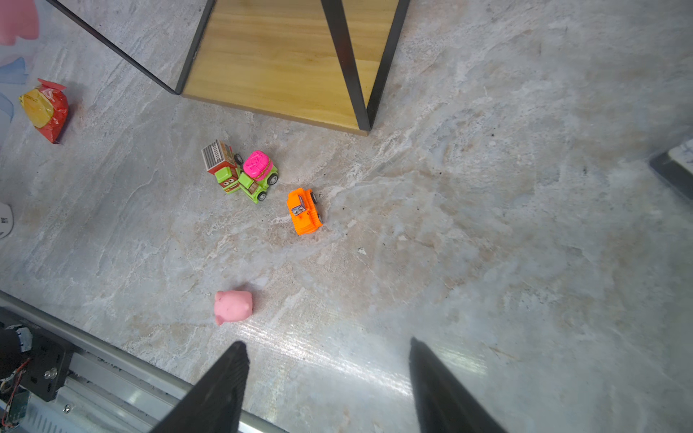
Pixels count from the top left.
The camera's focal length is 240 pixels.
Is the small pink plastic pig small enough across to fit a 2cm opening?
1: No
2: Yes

1

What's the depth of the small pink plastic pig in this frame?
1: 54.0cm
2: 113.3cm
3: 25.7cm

3

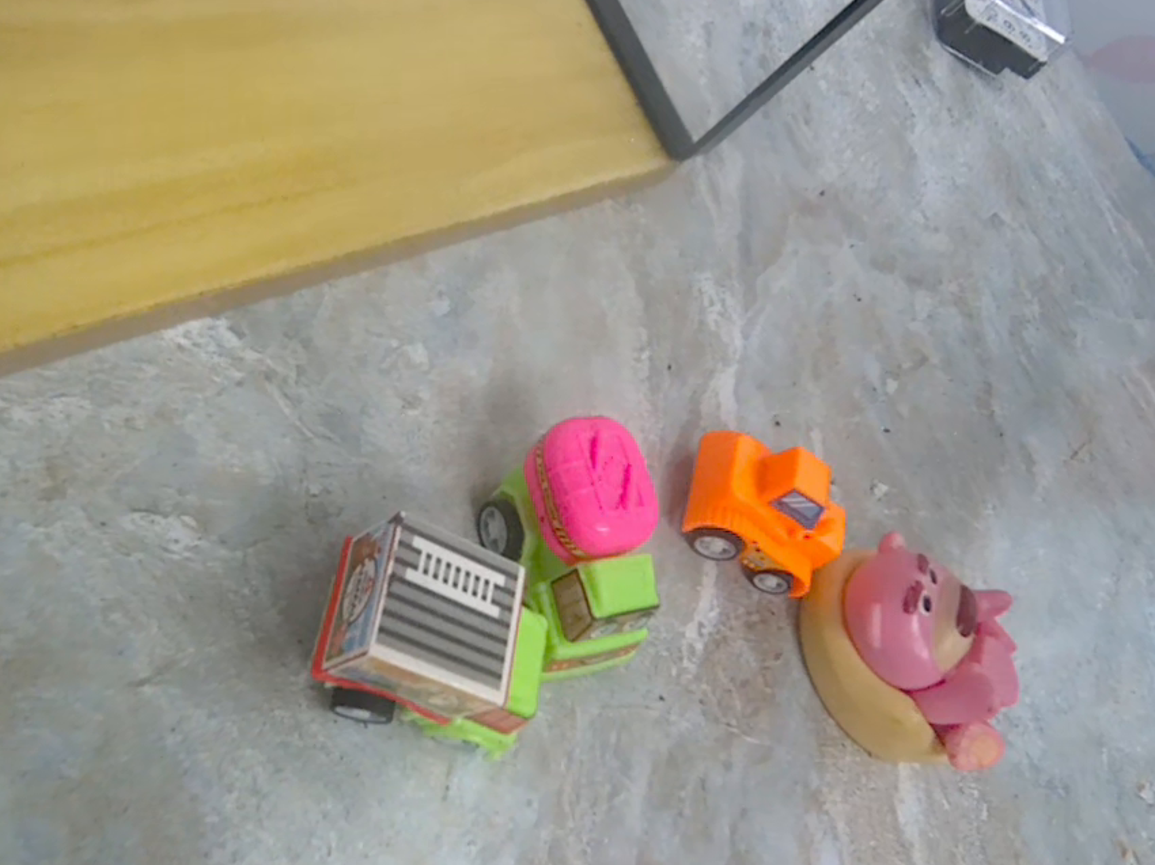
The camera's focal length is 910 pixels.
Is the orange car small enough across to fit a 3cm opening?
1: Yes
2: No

2

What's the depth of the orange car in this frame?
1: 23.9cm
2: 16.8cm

1

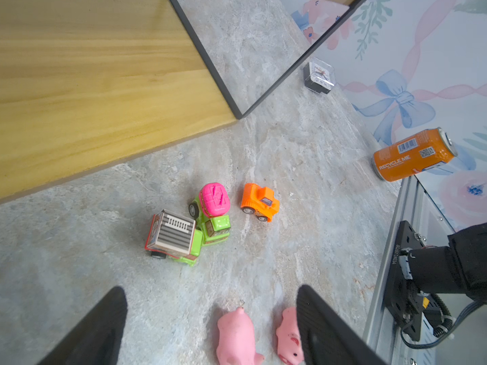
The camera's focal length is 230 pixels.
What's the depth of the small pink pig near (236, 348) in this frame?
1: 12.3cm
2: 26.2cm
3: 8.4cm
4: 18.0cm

4

